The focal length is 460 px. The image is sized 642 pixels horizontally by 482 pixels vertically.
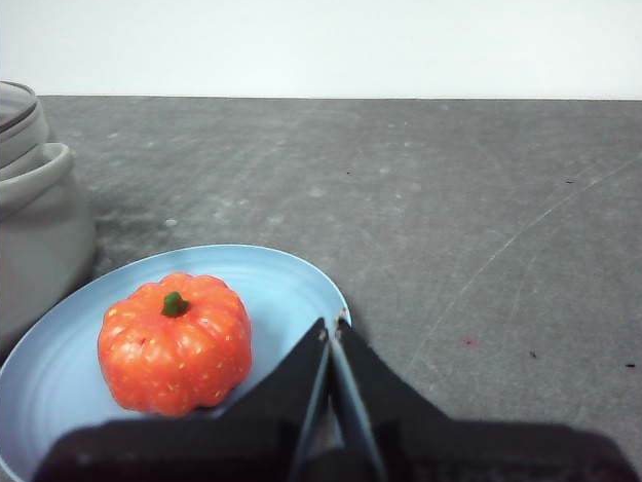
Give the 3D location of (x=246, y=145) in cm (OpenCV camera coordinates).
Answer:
(-9.8, -12.6, 61.0)

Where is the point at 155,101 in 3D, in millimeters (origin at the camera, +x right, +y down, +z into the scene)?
(-289, -245, 820)

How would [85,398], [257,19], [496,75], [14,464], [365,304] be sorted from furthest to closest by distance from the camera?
[257,19], [496,75], [365,304], [85,398], [14,464]

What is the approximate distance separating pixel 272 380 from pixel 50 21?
96.6 cm

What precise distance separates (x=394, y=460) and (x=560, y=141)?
0.576 metres

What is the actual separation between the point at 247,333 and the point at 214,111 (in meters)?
0.564

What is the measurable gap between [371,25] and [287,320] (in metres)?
0.553

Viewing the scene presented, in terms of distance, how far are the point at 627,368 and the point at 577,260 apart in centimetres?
10.7

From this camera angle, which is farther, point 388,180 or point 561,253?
point 388,180

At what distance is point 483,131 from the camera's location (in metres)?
0.591

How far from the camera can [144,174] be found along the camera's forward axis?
549mm

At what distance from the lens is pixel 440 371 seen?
0.894 feet

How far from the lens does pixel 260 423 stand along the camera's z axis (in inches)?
2.25

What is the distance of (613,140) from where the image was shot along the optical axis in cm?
53.7

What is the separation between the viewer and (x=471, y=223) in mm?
405

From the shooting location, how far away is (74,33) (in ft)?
2.722

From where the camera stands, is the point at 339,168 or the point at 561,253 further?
the point at 339,168

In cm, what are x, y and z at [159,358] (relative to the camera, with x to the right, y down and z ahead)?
(-7.8, 5.7, 22.6)

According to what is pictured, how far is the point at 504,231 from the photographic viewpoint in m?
0.392

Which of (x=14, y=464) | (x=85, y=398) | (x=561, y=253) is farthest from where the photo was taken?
(x=561, y=253)

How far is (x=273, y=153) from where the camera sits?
0.579m

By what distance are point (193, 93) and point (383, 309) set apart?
661mm

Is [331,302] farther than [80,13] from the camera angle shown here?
No
